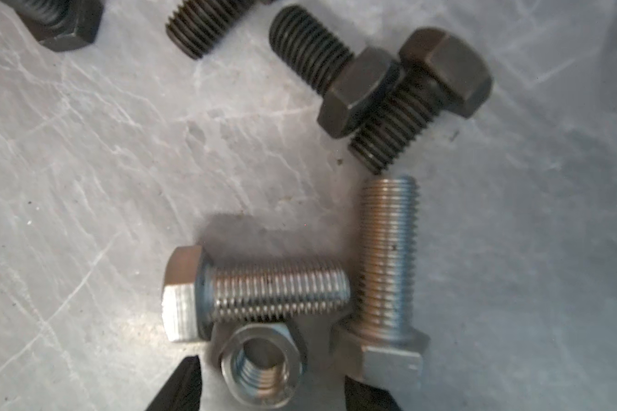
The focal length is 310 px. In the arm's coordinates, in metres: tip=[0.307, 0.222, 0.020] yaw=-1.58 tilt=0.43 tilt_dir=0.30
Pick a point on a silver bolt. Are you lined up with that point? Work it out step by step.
Silver bolt: pixel (268, 293)
Going straight down, the gripper lands at: (270, 370)
Gap right in the image ~ 0.001 m
Gap up in the image ~ 0.026 m
Image right, in the arm's axes = (cos(yaw), sin(yaw)) = (cos(-1.58), sin(-1.58)) = (-0.009, -1.000)
Image up, in the arm's axes = (-sin(yaw), cos(yaw)) = (1.000, -0.009)
Move = gap right * image right + gap up * image up = 0.001 * (-0.009, -1.000) + 0.026 * (1.000, -0.009) = (0.026, -0.001) m
New position = tip + move = (0.307, 0.222) + (0.026, -0.001) = (0.333, 0.221) m
Distance to move = sqrt(0.026**2 + (-0.001)**2) = 0.026 m
Lined up (within 0.02 m)? 0.026 >= 0.02, so no
